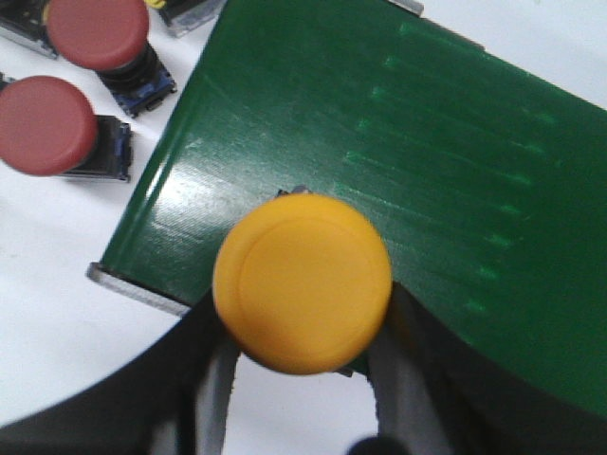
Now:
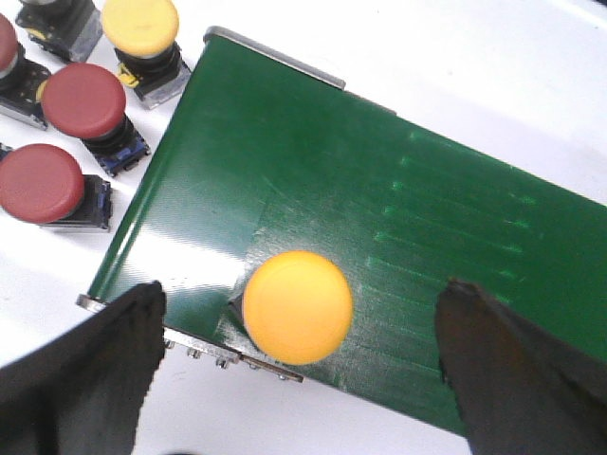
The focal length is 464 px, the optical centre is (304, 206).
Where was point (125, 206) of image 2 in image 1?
[148, 151]
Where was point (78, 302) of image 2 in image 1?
[88, 274]
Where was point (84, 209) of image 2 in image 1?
[99, 157]
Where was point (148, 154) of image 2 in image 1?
[174, 91]
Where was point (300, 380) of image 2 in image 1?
[350, 375]
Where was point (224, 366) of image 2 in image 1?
hidden
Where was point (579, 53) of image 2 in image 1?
out of view
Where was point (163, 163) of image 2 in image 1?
[194, 106]
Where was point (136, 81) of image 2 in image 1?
[162, 2]
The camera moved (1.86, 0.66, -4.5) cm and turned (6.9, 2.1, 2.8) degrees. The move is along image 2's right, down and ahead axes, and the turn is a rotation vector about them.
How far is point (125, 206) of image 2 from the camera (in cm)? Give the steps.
In image 1: (148, 151)
Lens distortion: small
Without the rotation = (148, 151) rotated by (-6.9, -2.1, -2.8) degrees = (129, 215)
Shift in y = 215 - 206 = 9 px, too small to triangulate
Depth ≈ 29.6 cm
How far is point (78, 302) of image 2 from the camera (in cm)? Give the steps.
In image 1: (88, 274)
Lens distortion: small
Without the rotation = (88, 274) rotated by (-6.9, -2.1, -2.8) degrees = (66, 346)
Shift in y = 346 - 302 = 44 px
Pixels from centre = 346 - 206 = 140 px
Depth = (focal length * move down - pixels from centre * move ahead) / shift = (464 * 0.66 - 140 * (-4.5)) / 44 = (306.24 - (-630)) / 44 = 936.24 / 44 = 21.3 cm
